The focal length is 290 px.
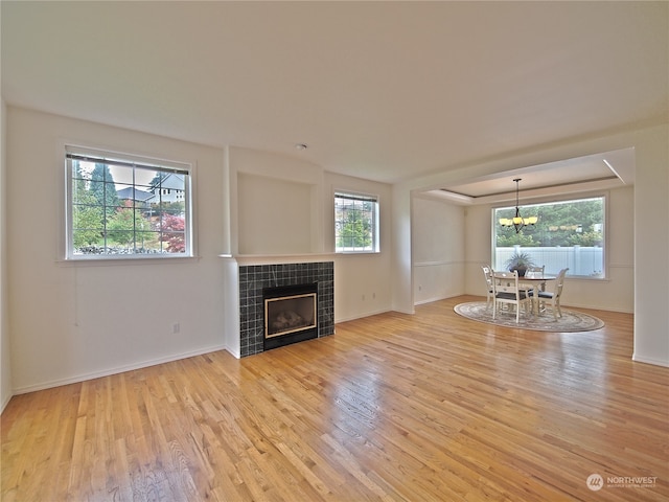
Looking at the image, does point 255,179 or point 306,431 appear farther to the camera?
point 255,179

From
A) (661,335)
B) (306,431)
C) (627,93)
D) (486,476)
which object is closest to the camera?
(486,476)

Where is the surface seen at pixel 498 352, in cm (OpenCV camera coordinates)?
(205, 128, 362)

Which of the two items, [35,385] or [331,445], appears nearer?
[331,445]

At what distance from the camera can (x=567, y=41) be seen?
1.86m

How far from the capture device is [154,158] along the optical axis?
341 cm

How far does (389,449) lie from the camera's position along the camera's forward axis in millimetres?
1902

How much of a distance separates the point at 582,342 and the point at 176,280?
17.9ft

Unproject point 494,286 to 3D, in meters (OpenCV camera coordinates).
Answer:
(2.96, 0.65, 5.32)

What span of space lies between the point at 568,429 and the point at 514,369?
3.50 feet

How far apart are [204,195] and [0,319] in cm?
217

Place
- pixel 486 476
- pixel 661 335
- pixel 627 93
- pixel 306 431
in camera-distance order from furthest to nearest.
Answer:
pixel 661 335
pixel 627 93
pixel 306 431
pixel 486 476

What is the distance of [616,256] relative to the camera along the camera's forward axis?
5.86 meters

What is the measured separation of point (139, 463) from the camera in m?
1.81

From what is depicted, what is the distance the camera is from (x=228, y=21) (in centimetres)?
170

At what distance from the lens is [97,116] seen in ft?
9.51

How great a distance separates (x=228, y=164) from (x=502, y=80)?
10.2ft

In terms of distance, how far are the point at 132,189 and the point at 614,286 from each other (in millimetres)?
8554

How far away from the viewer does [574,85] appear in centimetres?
236

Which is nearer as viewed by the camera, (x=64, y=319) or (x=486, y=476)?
(x=486, y=476)

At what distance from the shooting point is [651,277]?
10.7 feet

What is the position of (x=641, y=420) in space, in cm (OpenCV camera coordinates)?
(231, 128, 217)

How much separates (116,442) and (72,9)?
2.72 metres
